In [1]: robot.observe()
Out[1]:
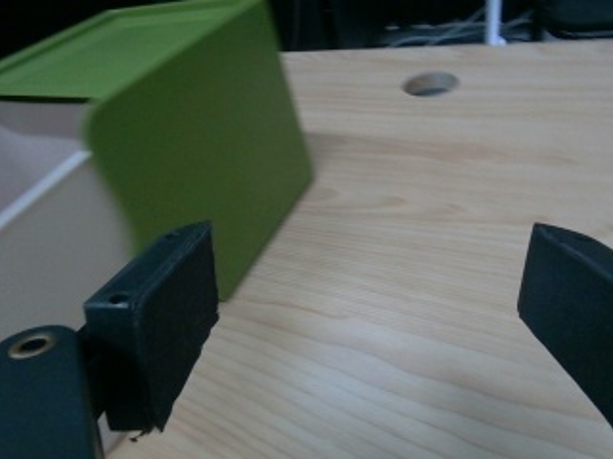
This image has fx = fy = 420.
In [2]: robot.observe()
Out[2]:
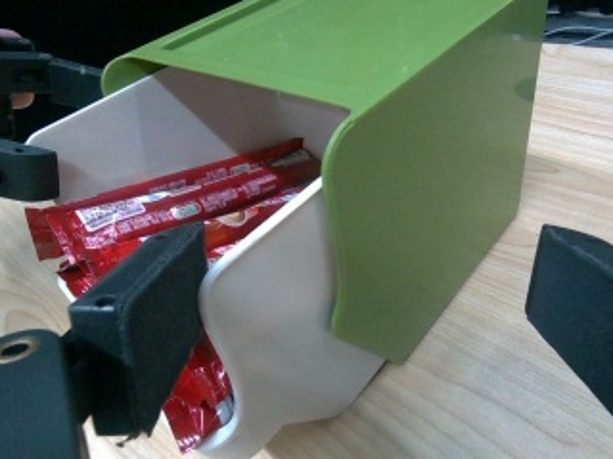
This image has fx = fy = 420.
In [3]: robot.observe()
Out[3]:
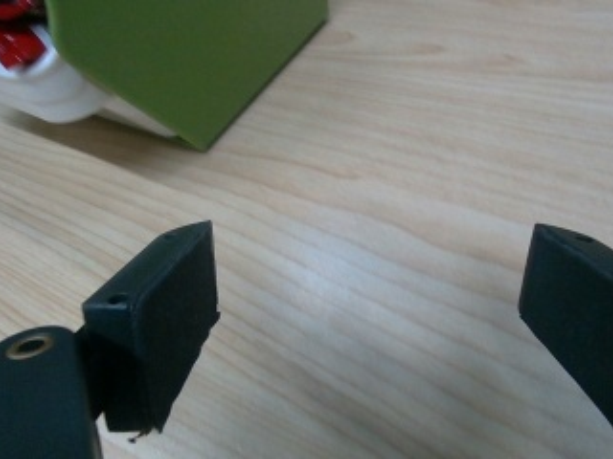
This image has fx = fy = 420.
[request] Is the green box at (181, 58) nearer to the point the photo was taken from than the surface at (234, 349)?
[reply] No.
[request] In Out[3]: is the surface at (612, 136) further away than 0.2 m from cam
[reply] No.
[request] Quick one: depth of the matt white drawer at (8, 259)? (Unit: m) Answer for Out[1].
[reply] 0.141 m.
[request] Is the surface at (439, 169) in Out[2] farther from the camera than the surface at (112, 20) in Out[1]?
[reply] No.
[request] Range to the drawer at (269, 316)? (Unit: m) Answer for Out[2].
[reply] 0.101 m.
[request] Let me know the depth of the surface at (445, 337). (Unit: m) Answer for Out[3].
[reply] 0.119 m.
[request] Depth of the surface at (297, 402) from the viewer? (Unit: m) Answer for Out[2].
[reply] 0.140 m.
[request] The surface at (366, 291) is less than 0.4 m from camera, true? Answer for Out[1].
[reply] Yes.
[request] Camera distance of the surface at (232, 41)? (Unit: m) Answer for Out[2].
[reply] 0.183 m.
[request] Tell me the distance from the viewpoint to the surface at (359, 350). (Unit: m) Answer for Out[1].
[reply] 0.200 m.
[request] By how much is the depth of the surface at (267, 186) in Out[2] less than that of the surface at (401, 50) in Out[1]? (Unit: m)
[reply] 0.245 m.
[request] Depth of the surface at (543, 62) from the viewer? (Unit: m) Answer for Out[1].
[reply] 0.362 m.
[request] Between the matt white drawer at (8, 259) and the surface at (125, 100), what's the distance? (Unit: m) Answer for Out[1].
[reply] 0.071 m.
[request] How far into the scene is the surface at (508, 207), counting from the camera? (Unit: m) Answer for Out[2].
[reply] 0.217 m.
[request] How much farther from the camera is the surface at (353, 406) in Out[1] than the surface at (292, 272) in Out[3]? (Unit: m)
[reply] 0.038 m.
